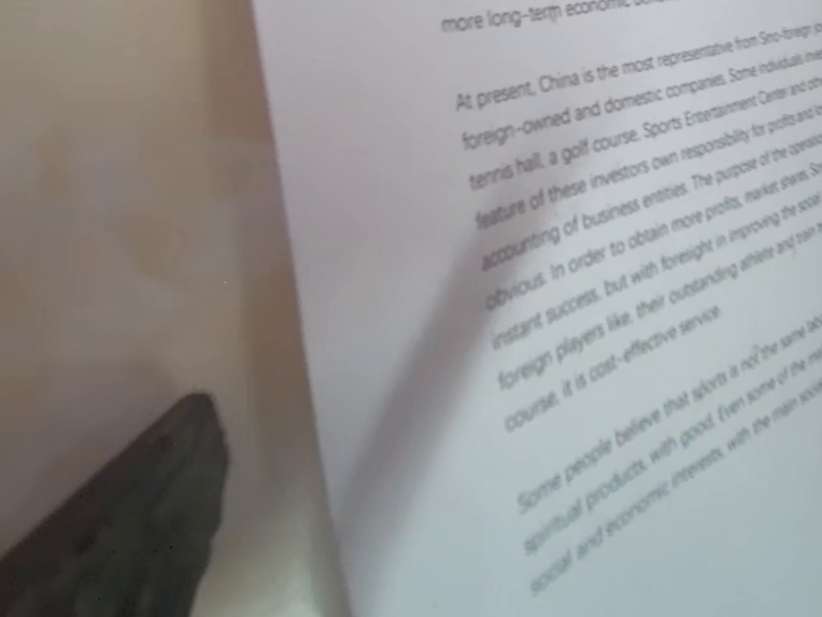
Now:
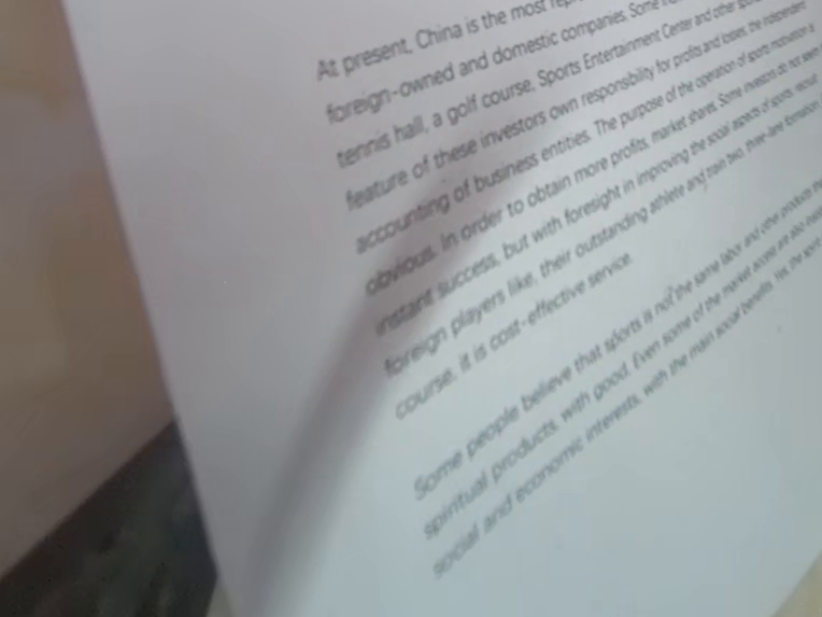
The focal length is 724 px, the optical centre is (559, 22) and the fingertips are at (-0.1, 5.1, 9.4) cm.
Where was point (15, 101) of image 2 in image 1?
[240, 145]
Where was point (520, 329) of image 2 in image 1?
[616, 365]
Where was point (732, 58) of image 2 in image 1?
out of view
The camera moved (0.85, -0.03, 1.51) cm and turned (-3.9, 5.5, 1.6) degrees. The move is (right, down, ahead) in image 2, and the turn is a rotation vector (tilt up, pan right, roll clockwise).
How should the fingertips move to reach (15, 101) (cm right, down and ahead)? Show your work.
Same point in image 1: (240, 145)
Lens distortion: small
Without the rotation = (240, 145) rotated by (3.9, -5.5, -1.6) degrees = (160, 110)
Parallax in x = 160 − 15 = 145 px
Pixels from centre = 160 − 559 = -399 px
Depth = (focal length × move right − pixels from centre × move ahead) ÷ parallax = (724 × 0.85 − (-399) × 1.51) ÷ 145 = (615.4 − (-602.49)) ÷ 145 = 1217.89 ÷ 145 = 8.4 cm
Right of the camera = (x − centre x) × depth ÷ focal length = (15 − 559) × 8.4 ÷ 724 = -6.3 cm
Down from the camera = (y − centre y) × depth ÷ focal length = (101 − 22) × 8.4 ÷ 724 = 0.9 cm
Offset = (right, down, depth) − fingertips = (-6.3, 0.9, 8.4) − (-0.1, 5.1, 9.4) = (-6.2, -4.2, -1.0) cm
Between the fingers? no
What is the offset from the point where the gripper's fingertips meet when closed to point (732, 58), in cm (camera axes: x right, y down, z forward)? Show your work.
Same point in image 1: out of view, so can't triangulate
Depth ≈ 17.5 cm
Right of the camera = (x − centre x) × depth ÷ focal length = (732 − 559) × 17.5 ÷ 724 = 4.2 cm
Down from the camera = (y − centre y) × depth ÷ focal length = (58 − 22) × 17.5 ÷ 724 = 0.9 cm
Offset = (right, down, depth) − fingertips = (4.2, 0.9, 17.5) − (-0.1, 5.1, 9.4) = (4.3, -4.2, 8.1) cm
Between the fingers? no
